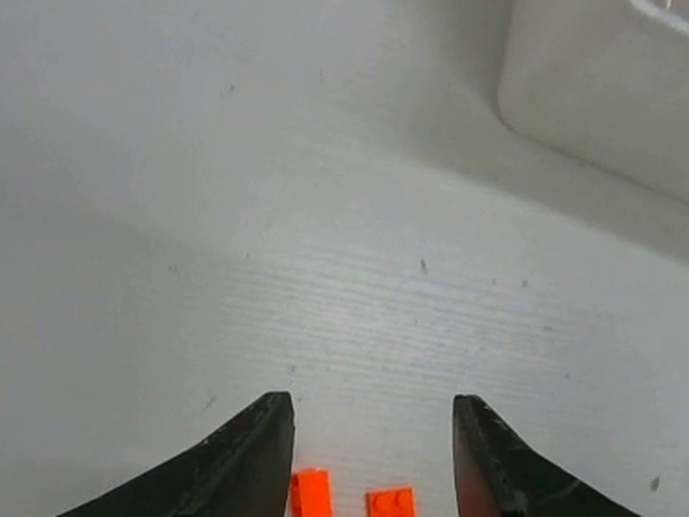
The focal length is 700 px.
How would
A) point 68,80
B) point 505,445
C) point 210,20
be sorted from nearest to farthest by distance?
point 505,445
point 68,80
point 210,20

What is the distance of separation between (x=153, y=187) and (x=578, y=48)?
0.146 meters

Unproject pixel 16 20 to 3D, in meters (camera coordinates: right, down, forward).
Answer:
(-0.105, -0.076, 0.242)

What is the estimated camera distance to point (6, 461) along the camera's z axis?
206 mm

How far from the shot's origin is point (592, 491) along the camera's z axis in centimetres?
8.7

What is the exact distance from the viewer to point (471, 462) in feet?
0.340

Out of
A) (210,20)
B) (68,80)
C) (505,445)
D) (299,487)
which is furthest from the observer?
(210,20)

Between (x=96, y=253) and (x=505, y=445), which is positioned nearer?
(x=505, y=445)

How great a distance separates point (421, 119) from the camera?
277 mm

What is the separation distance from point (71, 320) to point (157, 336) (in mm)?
26

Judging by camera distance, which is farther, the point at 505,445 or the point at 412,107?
the point at 412,107

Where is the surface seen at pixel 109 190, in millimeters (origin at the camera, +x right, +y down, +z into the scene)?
(-76, -21, 236)

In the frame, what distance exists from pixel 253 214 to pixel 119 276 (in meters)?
0.049

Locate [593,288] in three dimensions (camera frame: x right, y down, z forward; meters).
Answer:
(0.104, 0.012, 0.281)

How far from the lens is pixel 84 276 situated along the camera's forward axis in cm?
22.6

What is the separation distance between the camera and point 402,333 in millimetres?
252

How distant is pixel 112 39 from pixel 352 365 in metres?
0.136

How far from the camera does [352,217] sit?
25.8 cm

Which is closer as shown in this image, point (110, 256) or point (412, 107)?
point (110, 256)

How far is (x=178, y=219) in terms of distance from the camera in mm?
240

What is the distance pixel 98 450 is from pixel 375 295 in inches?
4.12

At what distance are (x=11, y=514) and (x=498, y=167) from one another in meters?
0.209

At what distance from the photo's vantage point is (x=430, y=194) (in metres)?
0.270
